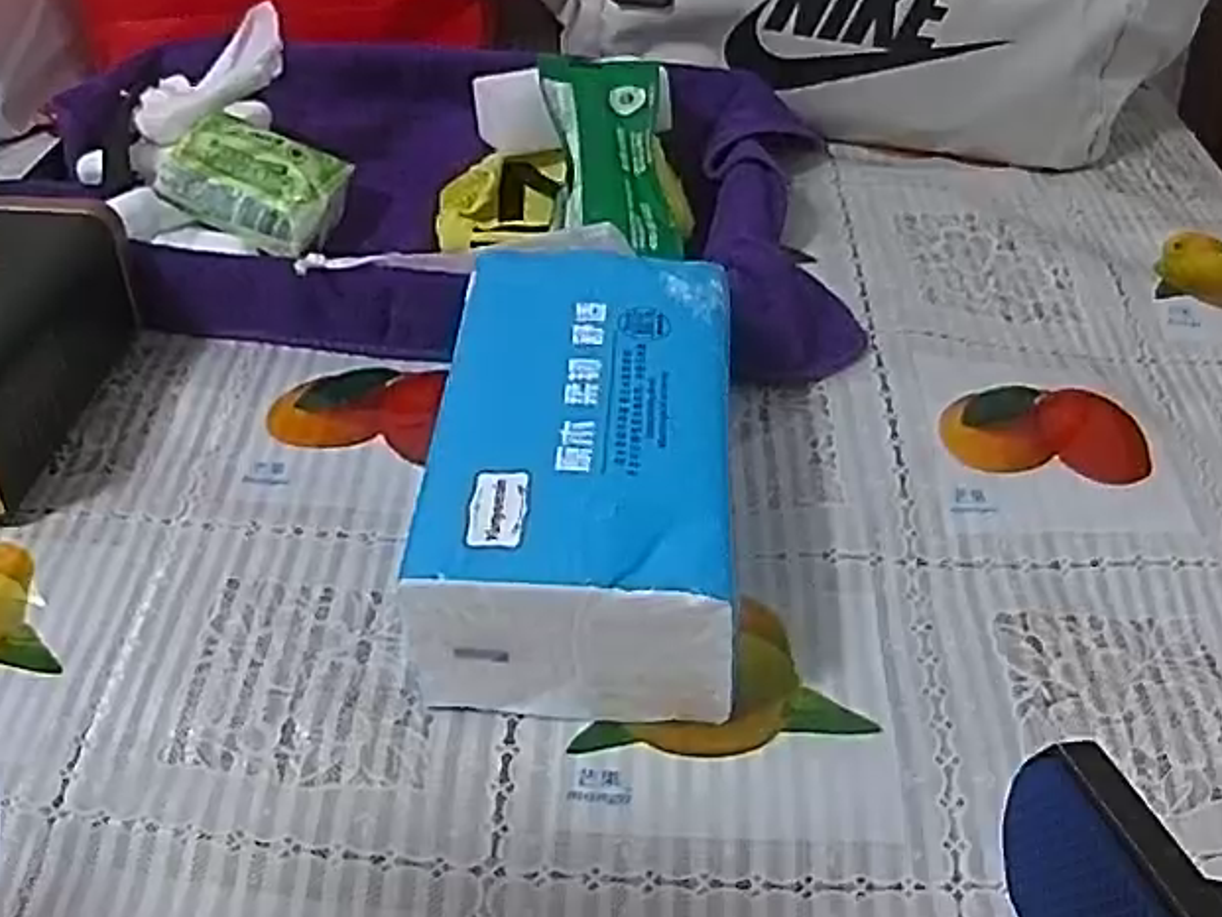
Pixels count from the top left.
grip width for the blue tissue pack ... 8.5 centimeters.
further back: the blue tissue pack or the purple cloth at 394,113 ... The purple cloth.
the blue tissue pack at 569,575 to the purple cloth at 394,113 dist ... 37.7 centimeters.
